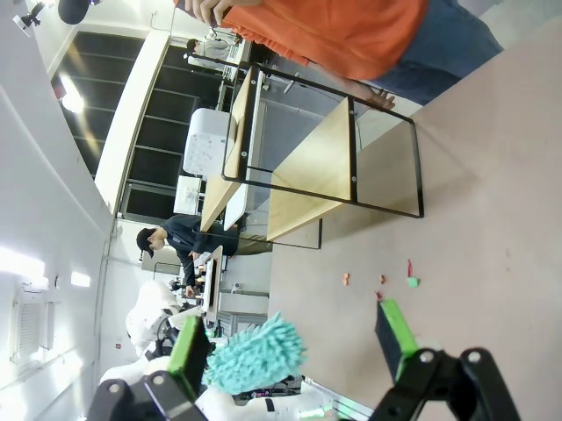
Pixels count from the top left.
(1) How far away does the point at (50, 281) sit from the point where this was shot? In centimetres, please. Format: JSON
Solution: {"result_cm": 273.0}
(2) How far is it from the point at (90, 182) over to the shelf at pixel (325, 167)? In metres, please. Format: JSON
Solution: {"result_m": 4.158}
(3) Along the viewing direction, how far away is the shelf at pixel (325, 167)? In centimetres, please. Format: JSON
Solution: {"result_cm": 57.2}
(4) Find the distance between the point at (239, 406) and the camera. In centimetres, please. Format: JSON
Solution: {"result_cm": 85.8}
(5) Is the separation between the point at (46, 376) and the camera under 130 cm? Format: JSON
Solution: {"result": false}
